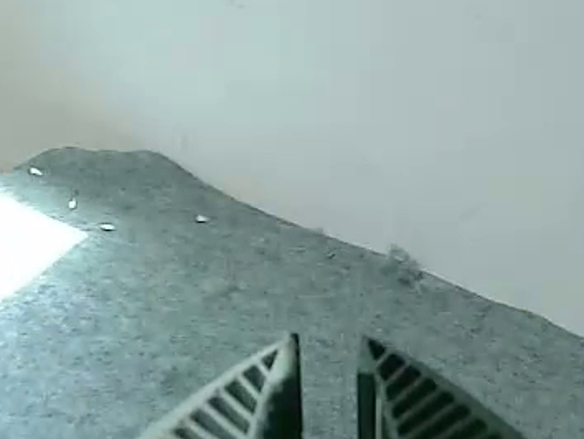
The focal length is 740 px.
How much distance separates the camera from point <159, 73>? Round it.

~60 centimeters.

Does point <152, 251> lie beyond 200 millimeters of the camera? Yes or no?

Yes.

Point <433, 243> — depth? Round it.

~52 centimeters.

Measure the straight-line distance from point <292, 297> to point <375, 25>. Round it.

~19 centimeters.

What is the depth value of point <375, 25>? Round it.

~49 centimeters.

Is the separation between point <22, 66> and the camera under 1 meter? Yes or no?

Yes.

